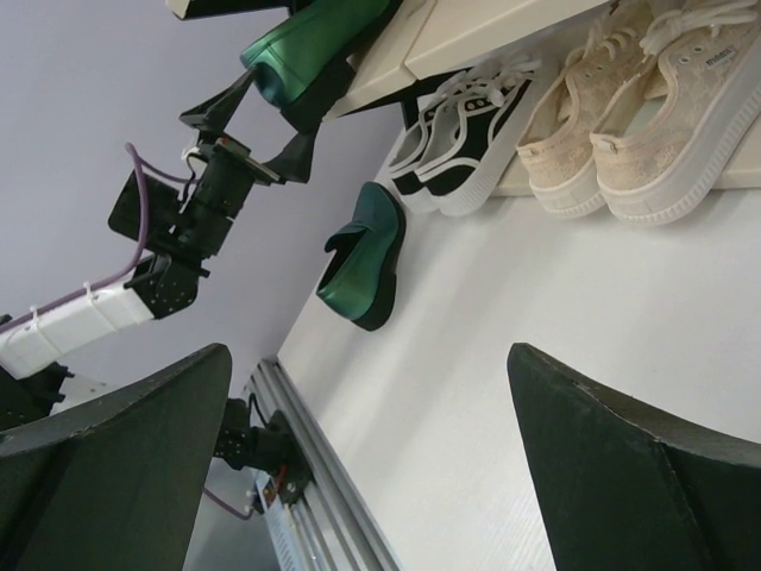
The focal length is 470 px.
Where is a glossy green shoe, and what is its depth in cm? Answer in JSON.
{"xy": [358, 284], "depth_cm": 68.6}
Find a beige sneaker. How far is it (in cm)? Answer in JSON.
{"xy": [553, 145], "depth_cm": 40.8}
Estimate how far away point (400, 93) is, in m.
0.636
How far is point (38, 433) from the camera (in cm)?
7.6
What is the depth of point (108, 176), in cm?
81.0
